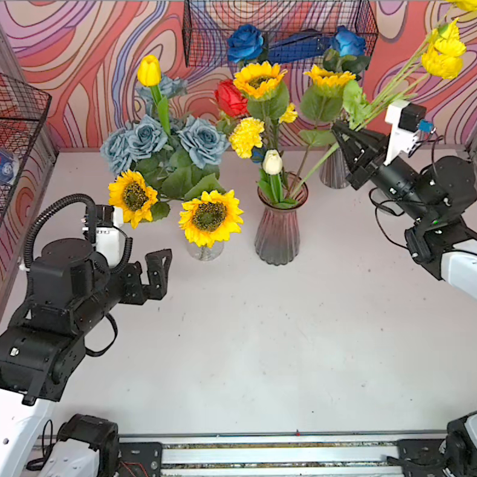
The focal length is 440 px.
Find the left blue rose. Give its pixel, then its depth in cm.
(245, 43), 75.5 cm
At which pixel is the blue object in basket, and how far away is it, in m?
(308, 44), 0.917 m
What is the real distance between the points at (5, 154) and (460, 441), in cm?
87.5
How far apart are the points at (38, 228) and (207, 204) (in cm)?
24.6
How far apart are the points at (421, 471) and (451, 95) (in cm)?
85.9
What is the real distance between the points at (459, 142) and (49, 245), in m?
1.143
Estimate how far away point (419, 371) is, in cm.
85.6
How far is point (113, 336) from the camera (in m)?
0.592
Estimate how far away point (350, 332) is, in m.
0.894
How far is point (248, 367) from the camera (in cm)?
85.6
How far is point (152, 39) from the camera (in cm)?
101.7
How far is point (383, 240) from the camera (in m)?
0.674
